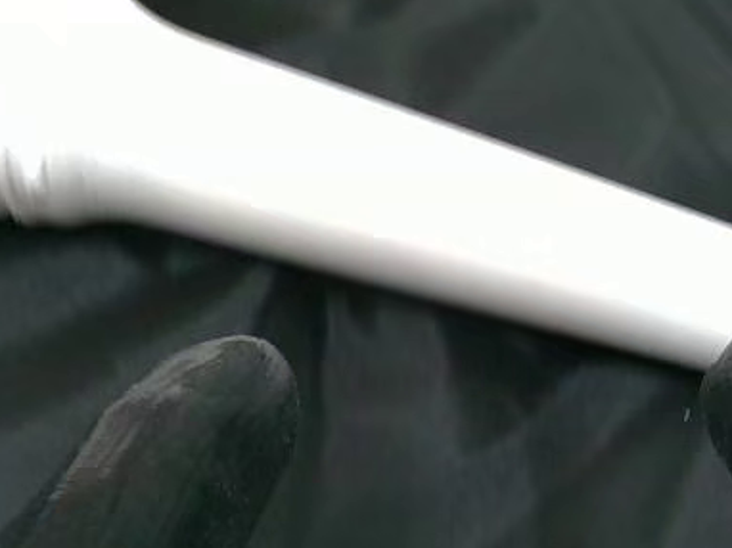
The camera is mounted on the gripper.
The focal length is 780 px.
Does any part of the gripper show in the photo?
Yes, dark gripper fingertips show near the bottom and right edges.
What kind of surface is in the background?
A dark, wrinkled, fabric-like surface.
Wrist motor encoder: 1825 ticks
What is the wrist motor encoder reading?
1825 ticks
For this image, determine the depth of pixel 0,181.
about 5.3 inches
Let me know the depth of pixel 131,234.
about 6.3 inches
is the camera less than 3 inches away from the leg located at 455,215
nope
How far is pixel 135,140 from me, looking through this camera?
about 5.3 inches
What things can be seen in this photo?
A long white object, dark gripper fingertips and a dark wrinkled surface.
